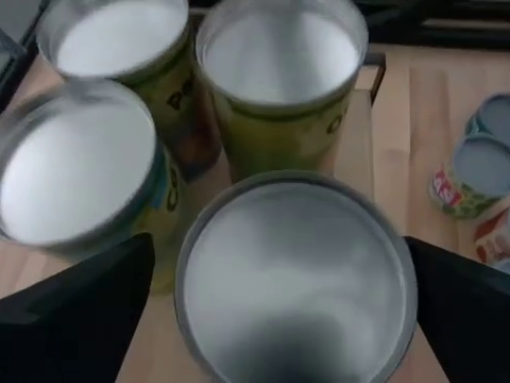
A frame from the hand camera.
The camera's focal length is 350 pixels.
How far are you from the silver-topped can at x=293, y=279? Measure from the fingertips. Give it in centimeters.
1.7 centimeters
